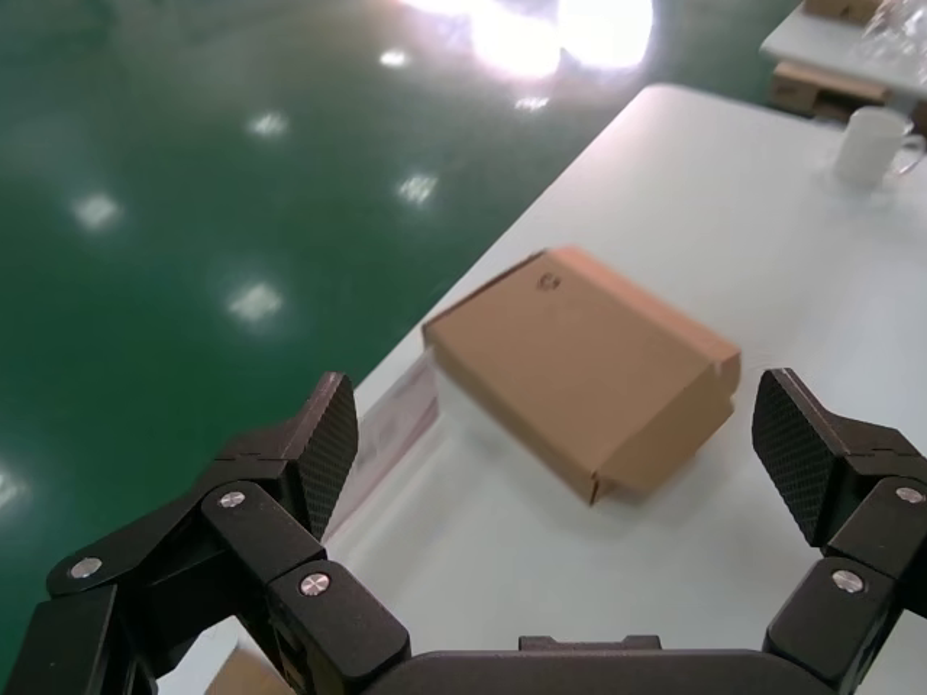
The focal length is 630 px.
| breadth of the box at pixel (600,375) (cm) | 27 |
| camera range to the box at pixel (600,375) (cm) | 60 |
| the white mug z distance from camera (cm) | 72 |
